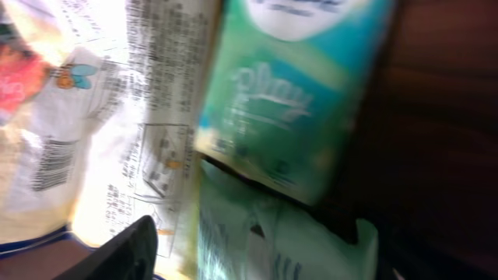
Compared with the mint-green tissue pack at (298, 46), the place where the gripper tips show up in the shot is lower.
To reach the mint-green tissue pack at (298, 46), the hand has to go right.
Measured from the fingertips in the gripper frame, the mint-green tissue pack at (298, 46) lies 1.5 cm to the right, 6.5 cm up and 0.6 cm forward.
